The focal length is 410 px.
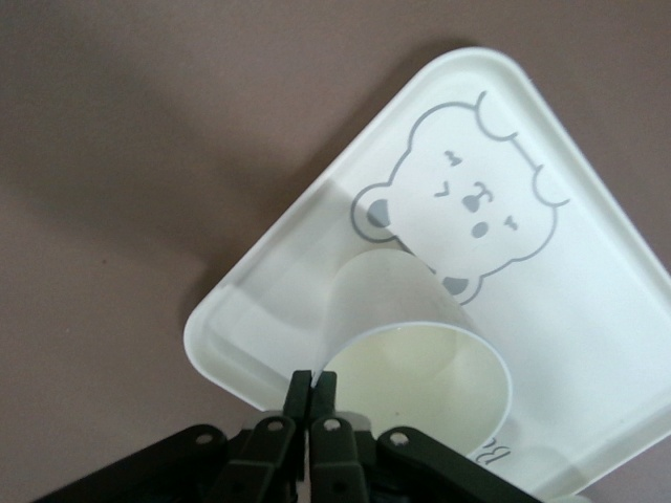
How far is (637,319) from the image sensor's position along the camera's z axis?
253 mm

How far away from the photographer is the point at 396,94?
0.620ft

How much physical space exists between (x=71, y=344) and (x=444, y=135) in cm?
22.9

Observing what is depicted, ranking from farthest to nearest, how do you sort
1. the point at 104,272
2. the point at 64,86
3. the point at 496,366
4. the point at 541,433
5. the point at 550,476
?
the point at 550,476, the point at 541,433, the point at 104,272, the point at 64,86, the point at 496,366

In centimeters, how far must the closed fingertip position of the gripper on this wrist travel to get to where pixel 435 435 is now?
5.5

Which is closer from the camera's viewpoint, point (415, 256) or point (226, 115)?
point (226, 115)

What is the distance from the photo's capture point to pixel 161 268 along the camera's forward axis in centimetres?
21.3

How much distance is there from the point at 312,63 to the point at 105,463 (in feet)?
0.906

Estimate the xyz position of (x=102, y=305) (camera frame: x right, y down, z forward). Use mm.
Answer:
(-128, 27, 218)

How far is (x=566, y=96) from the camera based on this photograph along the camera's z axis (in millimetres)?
196

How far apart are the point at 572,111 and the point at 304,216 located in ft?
0.469

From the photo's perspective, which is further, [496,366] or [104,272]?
[104,272]

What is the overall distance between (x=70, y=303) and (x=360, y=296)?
15.8 centimetres

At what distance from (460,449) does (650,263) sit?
0.520 ft

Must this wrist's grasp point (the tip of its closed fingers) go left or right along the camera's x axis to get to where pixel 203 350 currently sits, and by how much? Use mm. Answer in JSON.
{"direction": "left", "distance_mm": 64}

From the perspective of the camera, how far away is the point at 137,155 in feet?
0.619

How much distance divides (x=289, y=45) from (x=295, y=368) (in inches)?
6.75

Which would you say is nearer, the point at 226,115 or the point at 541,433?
the point at 226,115

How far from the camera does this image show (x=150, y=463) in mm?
102

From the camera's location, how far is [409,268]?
0.638 ft

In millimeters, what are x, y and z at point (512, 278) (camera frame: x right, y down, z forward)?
(99, 13, 232)

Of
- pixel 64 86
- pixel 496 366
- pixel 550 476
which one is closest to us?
pixel 496 366

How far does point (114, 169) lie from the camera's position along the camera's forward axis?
0.190 metres

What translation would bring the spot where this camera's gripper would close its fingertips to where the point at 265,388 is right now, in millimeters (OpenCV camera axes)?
(-33, 17, 77)

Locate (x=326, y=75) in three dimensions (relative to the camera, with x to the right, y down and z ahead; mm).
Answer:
(-6, -81, 183)

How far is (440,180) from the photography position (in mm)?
204

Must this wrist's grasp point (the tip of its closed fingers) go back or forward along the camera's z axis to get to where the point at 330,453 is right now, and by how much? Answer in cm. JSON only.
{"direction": "back", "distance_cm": 5.8}
